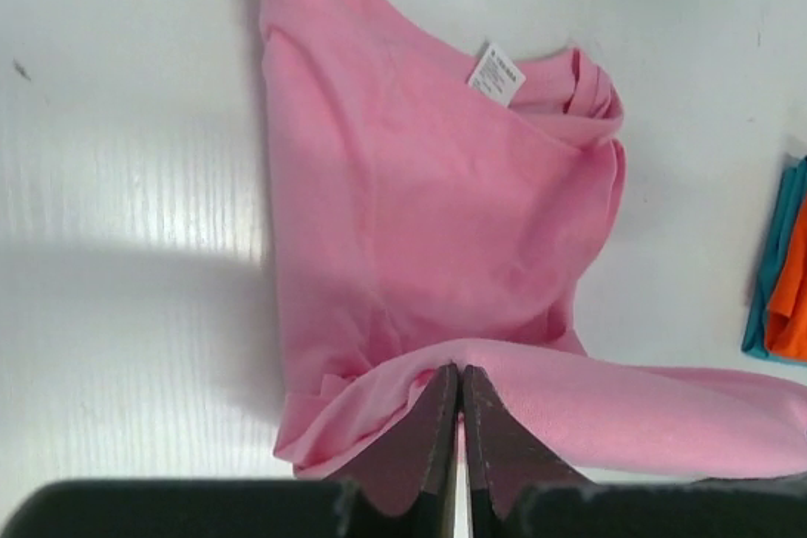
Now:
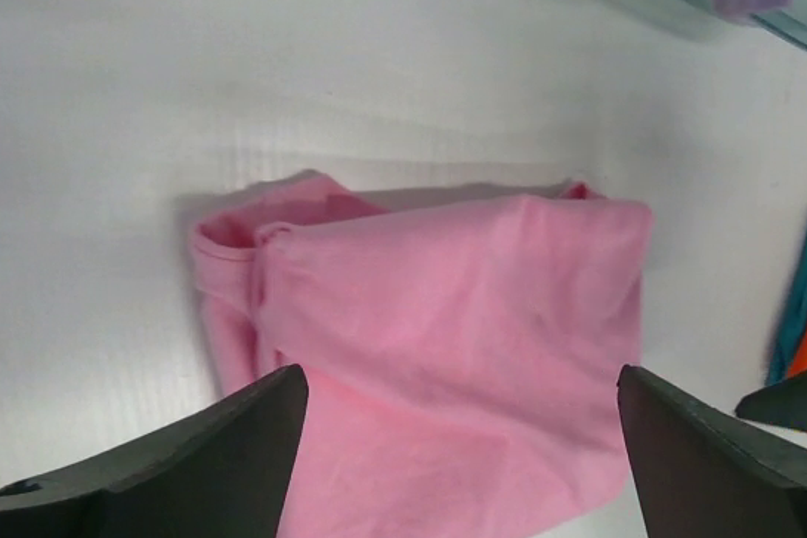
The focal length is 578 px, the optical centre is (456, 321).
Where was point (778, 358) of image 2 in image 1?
[759, 295]
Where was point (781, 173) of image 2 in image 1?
[755, 112]
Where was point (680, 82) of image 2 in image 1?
out of view
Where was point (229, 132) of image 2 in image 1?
out of view
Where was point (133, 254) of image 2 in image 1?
out of view
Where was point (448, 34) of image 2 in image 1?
out of view
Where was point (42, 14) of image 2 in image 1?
out of view
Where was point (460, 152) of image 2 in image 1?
out of view
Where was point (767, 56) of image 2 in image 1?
out of view
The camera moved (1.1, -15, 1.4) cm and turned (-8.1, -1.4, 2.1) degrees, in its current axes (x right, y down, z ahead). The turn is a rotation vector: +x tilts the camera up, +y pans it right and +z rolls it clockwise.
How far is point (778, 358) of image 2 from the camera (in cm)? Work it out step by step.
Same point in image 1: (759, 295)
Lens distortion: small
Corrected for the turn = (759, 295) rotated by (8.1, 1.4, -2.1) degrees = (780, 199)
Parallax in y = 199 - 358 = -159 px
Pixels from centre = 199 - 321 = -122 px
Depth = (focal length × move down - pixels from centre × move ahead) / parallax = (578 × (-15) - (-122) × 1.4) / (-159) = (-8670 - (-170.8)) / (-159) = -8499.2 / (-159) = 53.5 cm
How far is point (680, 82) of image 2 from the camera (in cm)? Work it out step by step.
Same point in image 1: out of view, so can't triangulate
Estimated depth ≈ 36.0 cm
